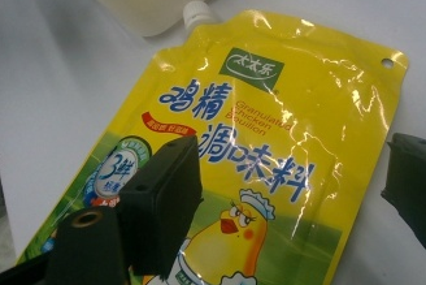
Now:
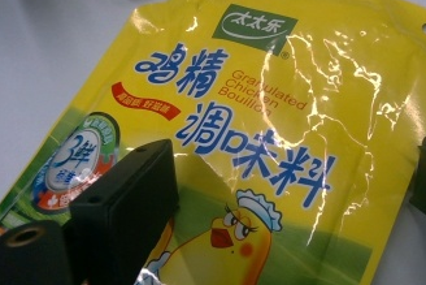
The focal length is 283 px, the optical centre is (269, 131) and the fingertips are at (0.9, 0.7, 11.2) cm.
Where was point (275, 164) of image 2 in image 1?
[269, 170]
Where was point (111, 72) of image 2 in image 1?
[139, 103]
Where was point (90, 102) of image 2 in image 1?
[123, 127]
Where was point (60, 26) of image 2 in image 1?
[92, 65]
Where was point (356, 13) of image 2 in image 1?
[329, 55]
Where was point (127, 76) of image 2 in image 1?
[153, 106]
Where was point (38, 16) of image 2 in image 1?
[73, 57]
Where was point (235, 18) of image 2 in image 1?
[237, 59]
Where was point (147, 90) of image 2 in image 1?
[170, 117]
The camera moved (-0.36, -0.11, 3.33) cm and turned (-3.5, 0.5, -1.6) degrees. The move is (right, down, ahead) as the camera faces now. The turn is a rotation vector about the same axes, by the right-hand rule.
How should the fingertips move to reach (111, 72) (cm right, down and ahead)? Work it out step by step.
In image 1: (139, 103)
Lens distortion: small
Corrected for the turn = (139, 103) rotated by (3.5, -0.5, 1.6) degrees = (136, 82)
Disparity in x = 136 - 111 = 25 px
Pixels from centre = 136 - 269 = -133 px
Depth = (focal length * move right - pixels from centre * move ahead) / disparity = (283 * (-0.36) - (-133) * 3.33) / 25 = (-101.88 - (-442.89)) / 25 = 341.01 / 25 = 13.6 cm
Right of the camera = (x - centre x) * depth / focal length = (111 - 269) * 13.6 / 283 = -7.6 cm
Down from the camera = (y - centre y) * depth / focal length = (72 - 131) * 13.6 / 283 = -2.8 cm
Offset = (right, down, depth) - fingertips = (-7.6, -2.8, 13.6) - (0.9, 0.7, 11.2) = (-8.5, -3.5, 2.4) cm
If I closed now, would that point be between the fingertips? no
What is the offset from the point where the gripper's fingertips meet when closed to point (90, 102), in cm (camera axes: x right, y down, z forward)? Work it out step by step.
In image 1: (123, 127)
Lens distortion: small
Corrected for the turn = (123, 127) rotated by (3.5, -0.5, 1.6) degrees = (120, 105)
Disparity in x = 120 - 90 = 30 px
Pixels from centre = 120 - 269 = -149 px
Depth = (focal length * move right - pixels from centre * move ahead) / disparity = (283 * (-0.36) - (-149) * 3.33) / 30 = (-101.88 - (-496.17)) / 30 = 394.29 / 30 = 13.1 cm
Right of the camera = (x - centre x) * depth / focal length = (90 - 269) * 13.1 / 283 = -8.3 cm
Down from the camera = (y - centre y) * depth / focal length = (102 - 131) * 13.1 / 283 = -1.3 cm
Offset = (right, down, depth) - fingertips = (-8.3, -1.3, 13.1) - (0.9, 0.7, 11.2) = (-9.2, -2.0, 1.9) cm
If I closed now, would that point be between the fingertips? no
